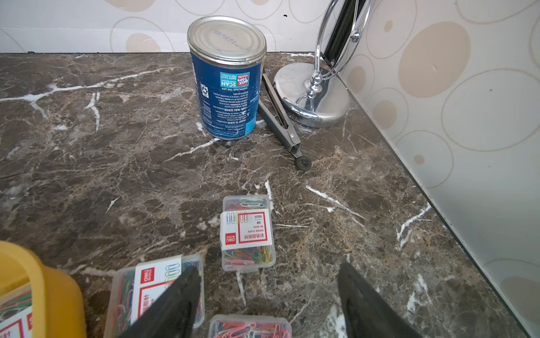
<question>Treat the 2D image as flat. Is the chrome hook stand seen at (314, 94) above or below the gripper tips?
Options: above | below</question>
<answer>above</answer>
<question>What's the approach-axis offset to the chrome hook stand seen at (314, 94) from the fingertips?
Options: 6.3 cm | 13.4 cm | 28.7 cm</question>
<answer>28.7 cm</answer>
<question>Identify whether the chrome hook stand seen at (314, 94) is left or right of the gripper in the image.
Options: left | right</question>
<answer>right</answer>
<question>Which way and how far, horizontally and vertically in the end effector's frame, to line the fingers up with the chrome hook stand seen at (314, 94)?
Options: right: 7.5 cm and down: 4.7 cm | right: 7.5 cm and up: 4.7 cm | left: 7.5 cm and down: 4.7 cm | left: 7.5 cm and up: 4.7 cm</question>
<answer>right: 7.5 cm and up: 4.7 cm</answer>
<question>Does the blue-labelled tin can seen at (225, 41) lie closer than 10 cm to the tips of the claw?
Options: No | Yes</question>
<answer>No</answer>
